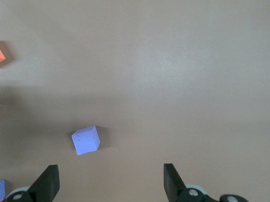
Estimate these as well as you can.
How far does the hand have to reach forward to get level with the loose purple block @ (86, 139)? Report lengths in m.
approximately 0.327 metres
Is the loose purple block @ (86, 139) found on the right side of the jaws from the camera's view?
no
